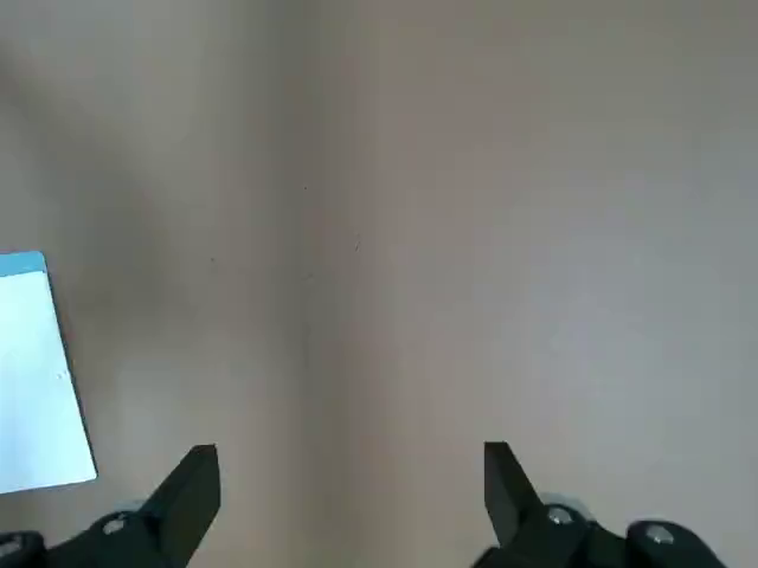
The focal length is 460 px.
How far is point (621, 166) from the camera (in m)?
0.58
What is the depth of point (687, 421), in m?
0.63
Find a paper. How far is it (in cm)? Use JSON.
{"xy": [45, 452], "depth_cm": 64.0}
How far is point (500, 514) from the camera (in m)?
0.12
